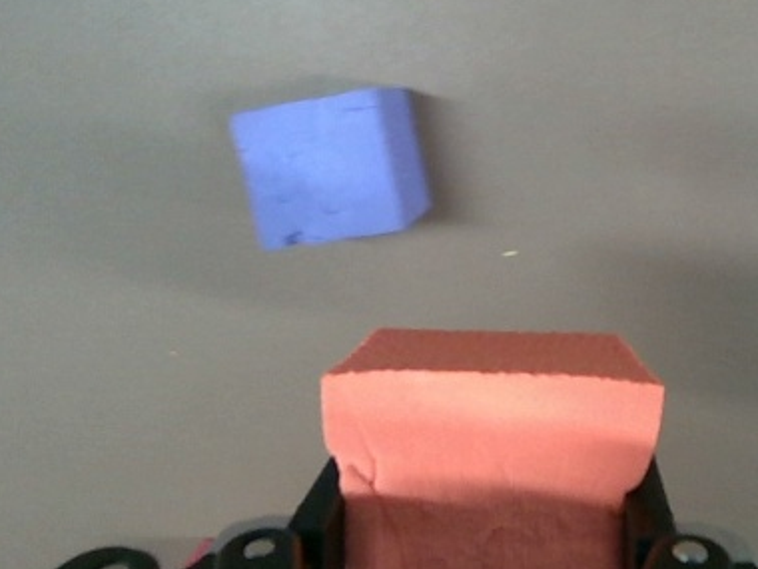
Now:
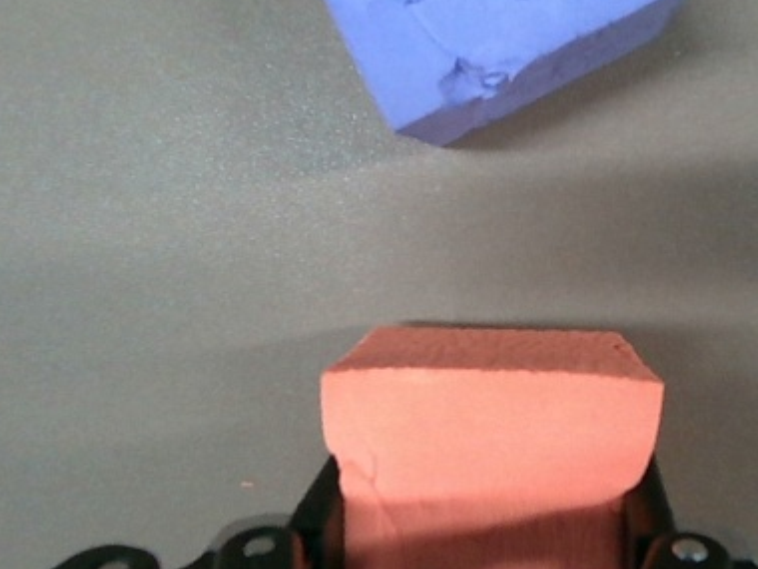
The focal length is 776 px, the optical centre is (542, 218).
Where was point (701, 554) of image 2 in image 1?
on the gripper
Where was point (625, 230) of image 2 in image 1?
[391, 292]
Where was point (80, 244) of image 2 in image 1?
[117, 213]
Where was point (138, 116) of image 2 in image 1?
[161, 160]
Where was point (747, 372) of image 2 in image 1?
hidden
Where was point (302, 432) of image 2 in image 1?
[207, 337]
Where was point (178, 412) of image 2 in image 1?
[148, 309]
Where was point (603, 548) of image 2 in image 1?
moved
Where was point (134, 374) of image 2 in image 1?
[130, 284]
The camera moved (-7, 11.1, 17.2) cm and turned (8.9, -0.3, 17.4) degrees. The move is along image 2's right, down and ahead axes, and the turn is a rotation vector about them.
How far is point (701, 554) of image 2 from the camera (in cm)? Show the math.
Same point in image 1: it moves with the camera, so can't triangulate
Estimated depth ≈ 11.5 cm
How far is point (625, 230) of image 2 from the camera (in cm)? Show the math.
Same point in image 1: (391, 292)
Lens distortion: small
Corrected for the turn = (391, 292) rotated by (-8.9, 0.3, -17.4) degrees = (439, 458)
Shift in y = 458 − 230 = 228 px
Pixels from centre = 458 − 218 = 240 px
Depth = (focal length × move down − pixels from centre × move ahead) / shift = (776 × 11.1 − 240 × 17.2) / 228 = (8613.6 − 4128) / 228 = 4485.6 / 228 = 19.7 cm
